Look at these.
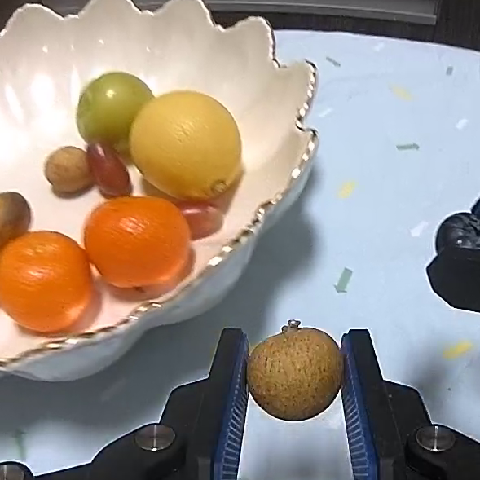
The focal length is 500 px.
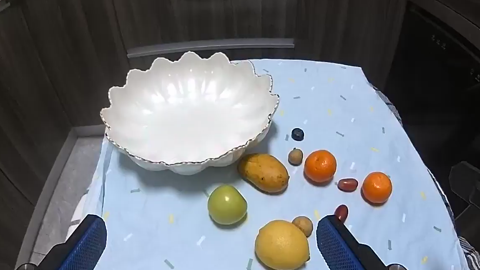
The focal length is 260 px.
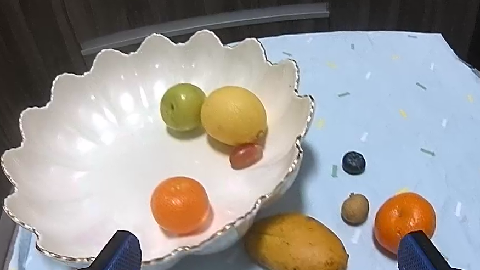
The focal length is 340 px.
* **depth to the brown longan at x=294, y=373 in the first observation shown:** 10.6 centimetres
